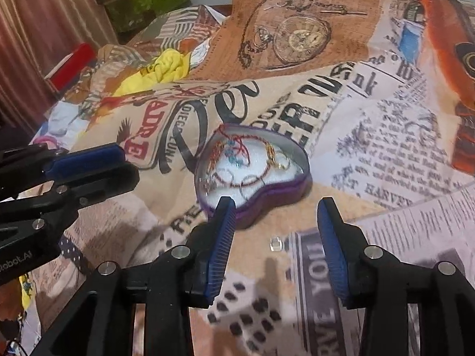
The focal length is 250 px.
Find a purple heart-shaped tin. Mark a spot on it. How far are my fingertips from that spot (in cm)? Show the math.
Where the fingertips would meet: at (275, 212), depth ~ 12.9 cm
Purple heart-shaped tin: at (253, 175), depth ~ 21.5 cm
Ahead = object depth - fingertip depth = 21.5 - 12.9 = 8.6 cm
Right of the fingertips ~ -1.8 cm
Down from the fingertips ~ -0.8 cm
Straight-line distance = sqrt(ahead**2 + right**2 + down**2) = sqrt(8.6**2 + (-1.8)**2 + (-0.8)**2) = 8.8 cm
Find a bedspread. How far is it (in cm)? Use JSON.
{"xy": [424, 159], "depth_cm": 22.4}
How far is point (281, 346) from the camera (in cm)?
13.0
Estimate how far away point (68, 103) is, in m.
0.668
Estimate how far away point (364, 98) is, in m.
0.279
